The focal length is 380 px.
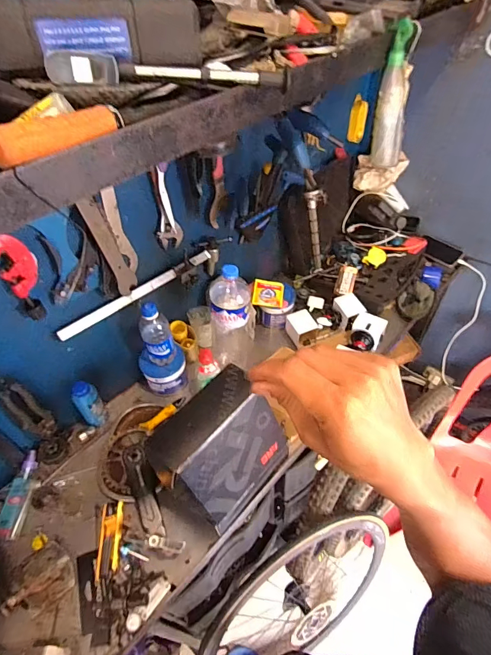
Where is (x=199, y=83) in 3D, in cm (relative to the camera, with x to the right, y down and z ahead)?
(-5.6, -30.5, 50.1)

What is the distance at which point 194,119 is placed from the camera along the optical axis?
18.51 inches

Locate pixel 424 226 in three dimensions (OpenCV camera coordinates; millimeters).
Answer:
(594, -331, 1257)

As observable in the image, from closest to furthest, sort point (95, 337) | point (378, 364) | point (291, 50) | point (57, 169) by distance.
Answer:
1. point (378, 364)
2. point (57, 169)
3. point (291, 50)
4. point (95, 337)

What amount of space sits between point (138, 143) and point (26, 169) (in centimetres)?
12.3

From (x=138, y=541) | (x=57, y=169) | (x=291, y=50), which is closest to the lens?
(x=57, y=169)

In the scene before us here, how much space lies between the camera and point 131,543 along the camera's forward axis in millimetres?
697

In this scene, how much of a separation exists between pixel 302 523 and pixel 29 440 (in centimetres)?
68.7

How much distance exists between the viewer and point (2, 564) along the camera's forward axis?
675 mm

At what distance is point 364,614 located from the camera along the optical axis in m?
1.16

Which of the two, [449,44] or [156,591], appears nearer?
[156,591]

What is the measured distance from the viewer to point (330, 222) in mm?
1220

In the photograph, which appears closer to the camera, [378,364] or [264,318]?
[378,364]

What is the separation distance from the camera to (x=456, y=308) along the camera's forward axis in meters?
1.31

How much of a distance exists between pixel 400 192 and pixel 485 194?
0.830 ft

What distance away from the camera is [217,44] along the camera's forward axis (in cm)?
54.8

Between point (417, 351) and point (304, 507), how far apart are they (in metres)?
0.77

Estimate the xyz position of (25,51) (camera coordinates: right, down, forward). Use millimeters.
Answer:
(-249, -311, 462)

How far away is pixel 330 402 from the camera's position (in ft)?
0.82

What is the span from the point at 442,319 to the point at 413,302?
0.37m

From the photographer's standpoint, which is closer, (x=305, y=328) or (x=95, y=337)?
(x=95, y=337)

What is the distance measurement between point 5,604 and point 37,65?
79.0cm

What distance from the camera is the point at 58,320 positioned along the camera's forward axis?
2.321ft
